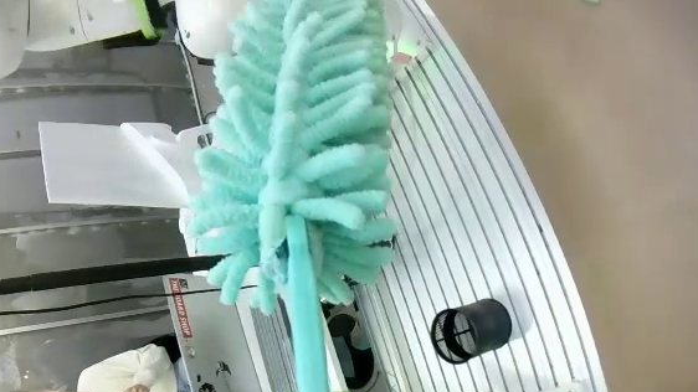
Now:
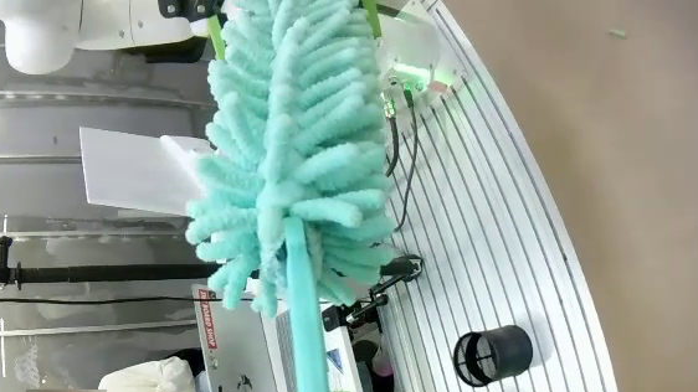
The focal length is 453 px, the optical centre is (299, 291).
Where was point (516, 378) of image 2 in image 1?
[496, 353]
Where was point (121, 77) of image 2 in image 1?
[80, 64]
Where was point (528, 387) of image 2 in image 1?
[509, 361]
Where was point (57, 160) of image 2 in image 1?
[22, 154]
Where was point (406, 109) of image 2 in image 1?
hidden
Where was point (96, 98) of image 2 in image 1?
[56, 88]
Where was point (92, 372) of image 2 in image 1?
[72, 366]
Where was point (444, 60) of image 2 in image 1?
[406, 30]
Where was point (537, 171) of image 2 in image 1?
[507, 142]
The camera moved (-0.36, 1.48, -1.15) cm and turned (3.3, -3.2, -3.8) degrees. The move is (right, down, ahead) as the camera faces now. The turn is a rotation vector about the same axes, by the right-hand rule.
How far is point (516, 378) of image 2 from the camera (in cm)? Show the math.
In image 1: (496, 353)
Lens distortion: too large to triangulate
Depth ≈ 55.9 cm
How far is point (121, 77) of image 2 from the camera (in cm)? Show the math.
In image 1: (80, 64)
Lens distortion: too large to triangulate
Depth ≈ 320.5 cm
